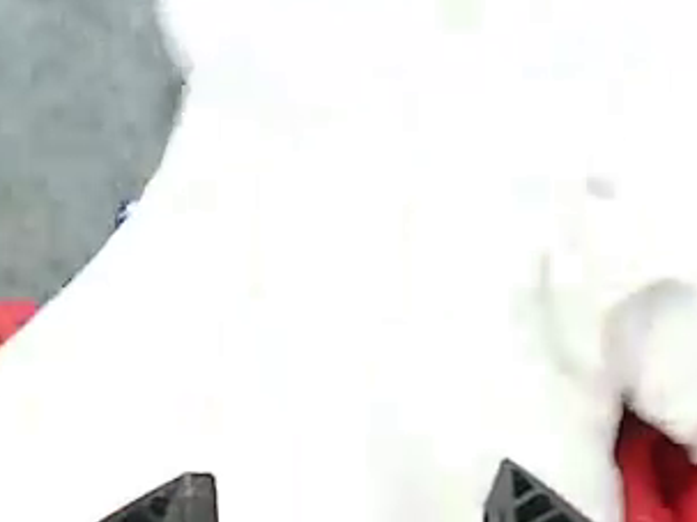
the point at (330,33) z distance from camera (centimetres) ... 24.7
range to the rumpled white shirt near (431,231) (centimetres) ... 23.1
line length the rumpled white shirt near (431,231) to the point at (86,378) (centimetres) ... 8.3
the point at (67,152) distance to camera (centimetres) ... 24.8
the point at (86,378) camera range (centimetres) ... 22.9
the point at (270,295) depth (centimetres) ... 23.1
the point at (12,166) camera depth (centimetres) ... 24.9
